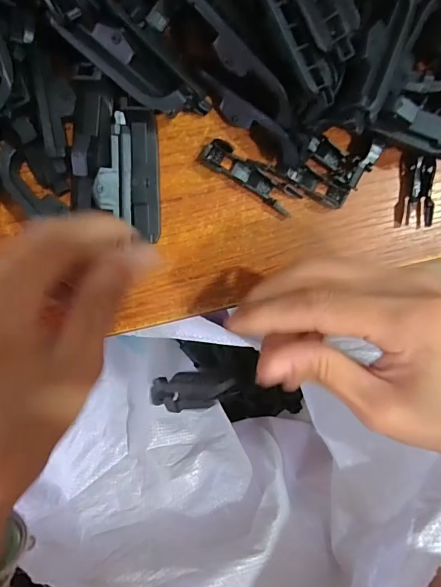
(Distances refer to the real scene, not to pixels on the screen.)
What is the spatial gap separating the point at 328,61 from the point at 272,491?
271 mm

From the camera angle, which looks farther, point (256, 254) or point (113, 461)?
point (113, 461)

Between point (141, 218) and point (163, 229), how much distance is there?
0.015 m

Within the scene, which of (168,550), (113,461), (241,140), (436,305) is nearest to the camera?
(436,305)

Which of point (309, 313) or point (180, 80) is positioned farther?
point (180, 80)

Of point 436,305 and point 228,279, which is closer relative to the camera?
point 436,305

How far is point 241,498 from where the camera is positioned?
1.016 ft

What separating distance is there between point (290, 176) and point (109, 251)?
0.113 m

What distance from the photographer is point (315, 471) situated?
38.8 cm

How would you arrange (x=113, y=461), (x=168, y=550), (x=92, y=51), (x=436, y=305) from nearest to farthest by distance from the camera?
(x=436, y=305) < (x=92, y=51) < (x=168, y=550) < (x=113, y=461)

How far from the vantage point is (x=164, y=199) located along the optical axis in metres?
0.220

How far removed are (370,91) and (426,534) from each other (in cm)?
24.3

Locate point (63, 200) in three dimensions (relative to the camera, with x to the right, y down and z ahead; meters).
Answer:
(-0.083, -0.049, 0.215)

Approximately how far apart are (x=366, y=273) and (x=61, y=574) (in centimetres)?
25.8

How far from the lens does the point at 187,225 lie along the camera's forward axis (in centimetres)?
22.1

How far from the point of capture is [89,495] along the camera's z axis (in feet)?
1.068

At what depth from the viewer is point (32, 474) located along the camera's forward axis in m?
0.154

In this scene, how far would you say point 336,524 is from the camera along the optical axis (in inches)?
12.63

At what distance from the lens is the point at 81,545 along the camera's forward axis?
0.284 m

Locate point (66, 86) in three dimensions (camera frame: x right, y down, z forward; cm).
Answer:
(-7.5, -10.1, 19.9)

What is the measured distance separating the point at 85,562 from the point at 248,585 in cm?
10.8

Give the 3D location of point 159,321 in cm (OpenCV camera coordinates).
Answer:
(-3.4, 1.5, 22.4)

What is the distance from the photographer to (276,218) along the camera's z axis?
0.223 metres
